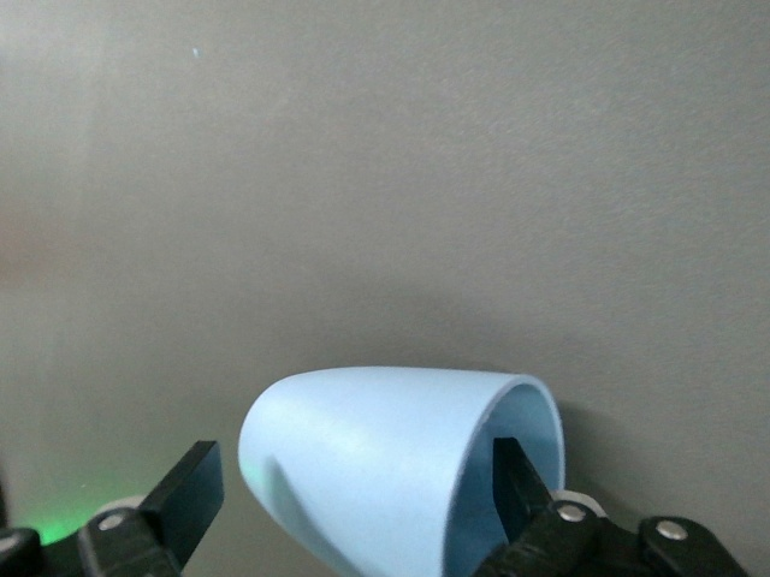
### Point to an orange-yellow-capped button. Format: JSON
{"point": null}

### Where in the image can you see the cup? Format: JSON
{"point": [385, 458]}

